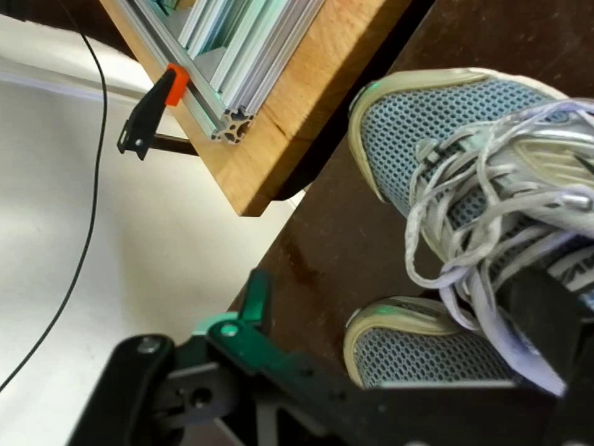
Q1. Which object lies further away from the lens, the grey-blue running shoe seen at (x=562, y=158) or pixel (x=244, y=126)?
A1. It's pixel (x=244, y=126).

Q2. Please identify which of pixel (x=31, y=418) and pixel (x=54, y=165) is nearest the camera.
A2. Pixel (x=31, y=418), it seems.

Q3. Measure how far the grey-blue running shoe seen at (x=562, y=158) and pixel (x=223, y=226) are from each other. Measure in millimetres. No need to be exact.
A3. Just about 941 millimeters.

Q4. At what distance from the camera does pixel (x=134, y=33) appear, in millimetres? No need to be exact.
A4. It's about 566 millimeters away.

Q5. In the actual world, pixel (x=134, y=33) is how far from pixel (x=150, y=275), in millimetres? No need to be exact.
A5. About 434 millimeters, straight-line.

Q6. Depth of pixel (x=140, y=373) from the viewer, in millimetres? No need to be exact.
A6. 99 millimeters.

